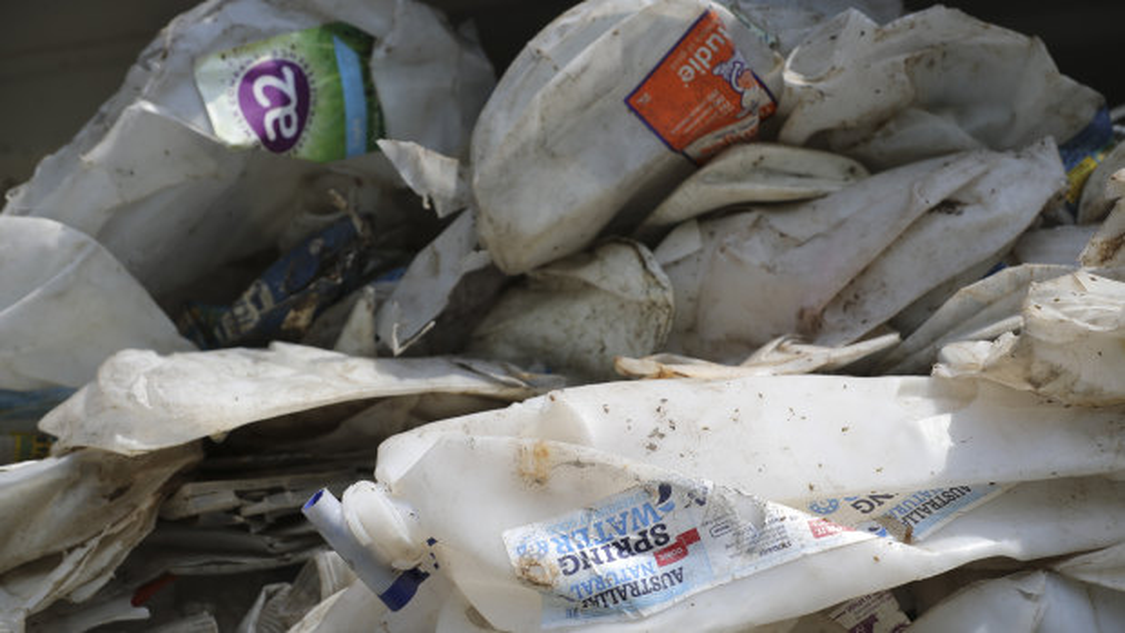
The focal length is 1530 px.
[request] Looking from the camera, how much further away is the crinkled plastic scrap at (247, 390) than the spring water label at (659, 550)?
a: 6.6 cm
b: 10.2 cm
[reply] b: 10.2 cm
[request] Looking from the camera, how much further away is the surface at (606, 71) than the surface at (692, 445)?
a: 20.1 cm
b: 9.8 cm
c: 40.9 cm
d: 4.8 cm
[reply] b: 9.8 cm
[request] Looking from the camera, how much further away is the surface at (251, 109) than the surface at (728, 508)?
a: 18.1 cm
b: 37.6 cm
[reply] a: 18.1 cm
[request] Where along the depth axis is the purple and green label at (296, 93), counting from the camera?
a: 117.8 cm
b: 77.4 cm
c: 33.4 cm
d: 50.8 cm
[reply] b: 77.4 cm
